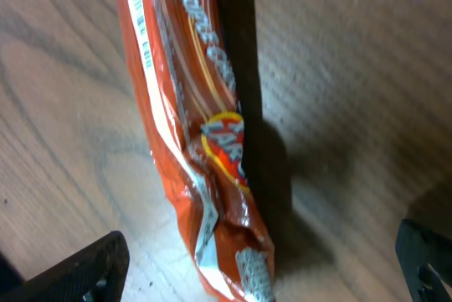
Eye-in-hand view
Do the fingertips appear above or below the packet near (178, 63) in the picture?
Below
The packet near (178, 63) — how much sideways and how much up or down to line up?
Left by 2.4 centimetres and up by 6.0 centimetres
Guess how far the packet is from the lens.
Around 8.6 centimetres
